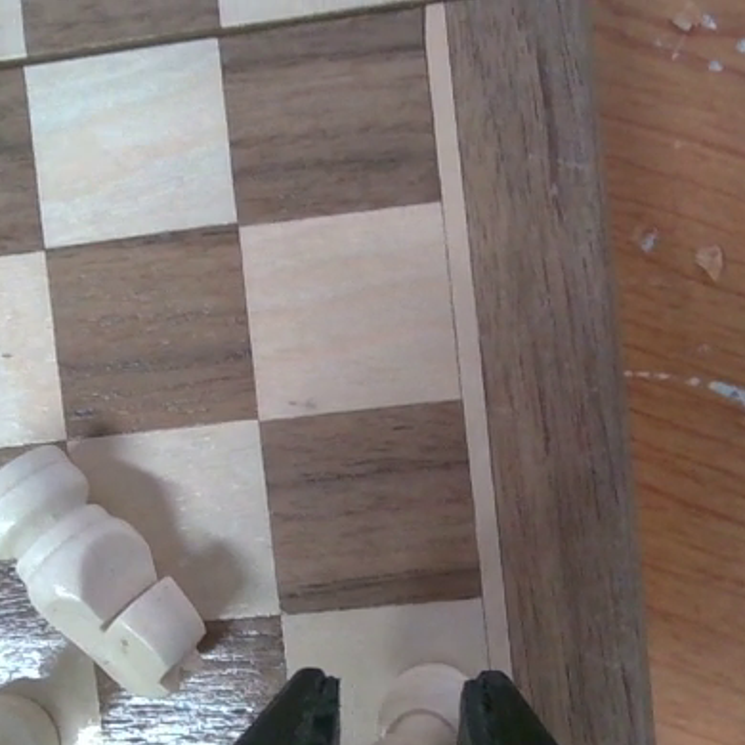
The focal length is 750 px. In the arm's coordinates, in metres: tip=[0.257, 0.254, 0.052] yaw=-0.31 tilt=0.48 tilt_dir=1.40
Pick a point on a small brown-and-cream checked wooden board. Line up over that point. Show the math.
Small brown-and-cream checked wooden board: pixel (182, 258)
Spot straight below the gripper: (408, 701)
Error right in the picture ≈ -0.035 m
Error up in the picture ≈ 0.061 m
Picture right, in the arm's axes = (cos(yaw), sin(yaw)) = (cos(-0.31), sin(-0.31)) = (0.952, -0.305)
Picture up, in the arm's axes = (-sin(yaw), cos(yaw)) = (0.305, 0.952)
Move = error right · picture right + error up · picture up = -0.035 · (0.952, -0.305) + 0.061 · (0.305, 0.952) = (-0.015, 0.069) m
Goal = tip + move = (0.257, 0.254) + (-0.015, 0.069) = (0.242, 0.323) m
Length of the move = √((-0.015)² + 0.069²) = 0.071 m
Lined up before moving (within 0.02 m)? 0.071 ≥ 0.02, so no
